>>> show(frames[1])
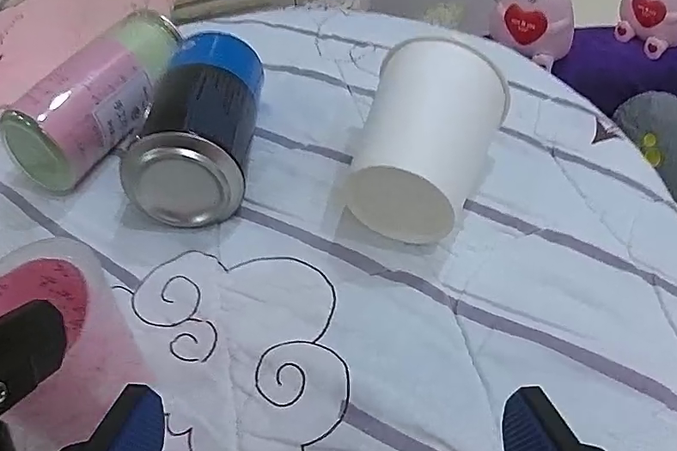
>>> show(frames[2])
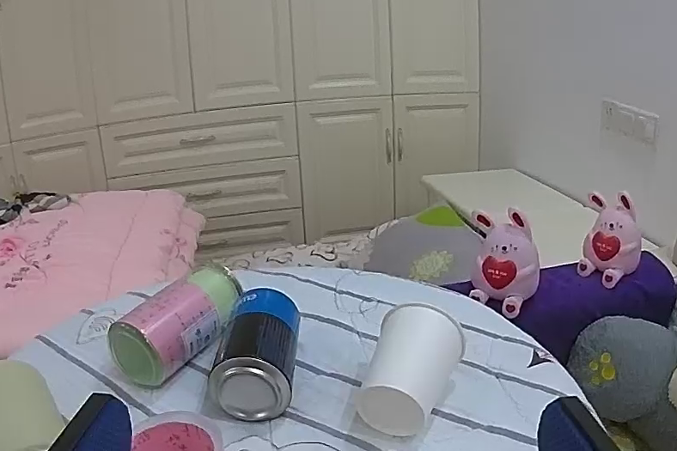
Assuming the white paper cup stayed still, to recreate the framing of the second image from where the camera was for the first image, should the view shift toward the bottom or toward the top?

Toward the top.

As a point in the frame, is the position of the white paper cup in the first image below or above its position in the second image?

Above.

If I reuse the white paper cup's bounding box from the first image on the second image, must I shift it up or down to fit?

Down.

